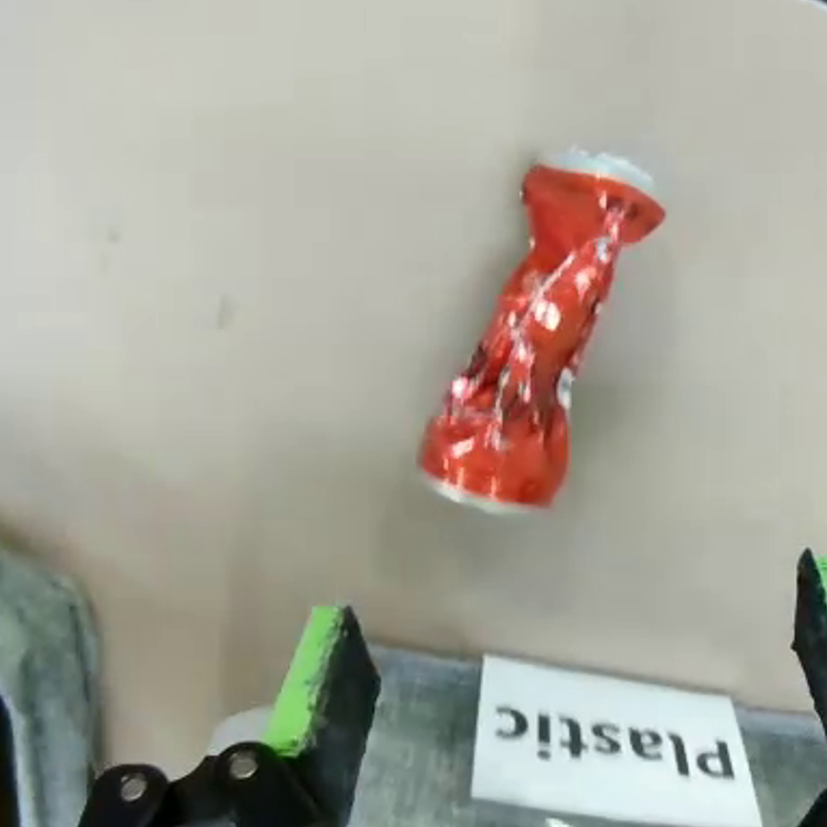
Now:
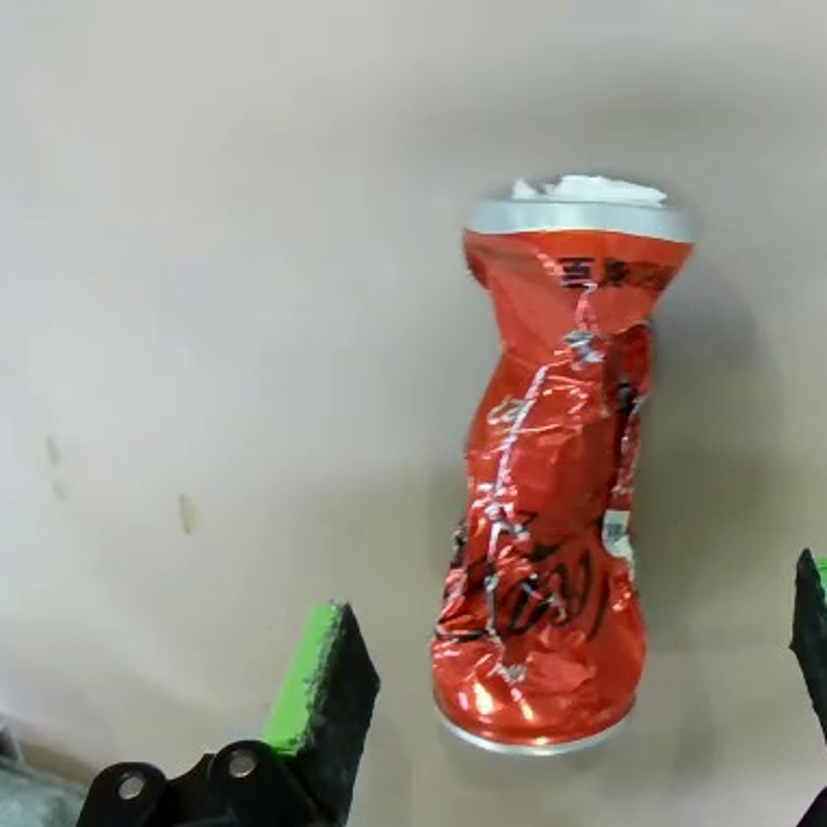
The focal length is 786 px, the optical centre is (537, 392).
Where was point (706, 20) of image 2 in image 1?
[697, 98]
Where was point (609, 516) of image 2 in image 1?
[564, 373]
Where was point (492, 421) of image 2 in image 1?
[526, 281]
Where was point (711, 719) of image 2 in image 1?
[580, 557]
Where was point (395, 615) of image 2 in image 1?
[372, 428]
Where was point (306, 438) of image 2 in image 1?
[350, 279]
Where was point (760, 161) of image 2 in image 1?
[704, 191]
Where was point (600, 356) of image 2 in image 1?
[607, 259]
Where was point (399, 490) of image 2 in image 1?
[409, 333]
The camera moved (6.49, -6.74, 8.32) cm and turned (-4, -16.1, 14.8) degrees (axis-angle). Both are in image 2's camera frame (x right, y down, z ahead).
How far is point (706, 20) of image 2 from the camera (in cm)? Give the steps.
Match in image 1: (697, 98)
Lens distortion: too large to triangulate
Depth by eye ≈ 17.8 cm
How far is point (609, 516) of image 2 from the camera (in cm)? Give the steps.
Match in image 1: (564, 373)
Lens distortion: small
Without the rotation = (564, 373) rotated by (4, 16.1, -14.8) degrees = (778, 280)
Disparity in y = 280 − 516 = -236 px
Pixels from centre = 280 − 392 = -112 px
Depth = (focal length × move down − pixels from centre × move ahead) / disparity = (786 × (-6.74) − (-112) × 8.32) / (-236) = (-5297.64 − (-931.84)) / (-236) = -4365.8 / (-236) = 18.5 cm
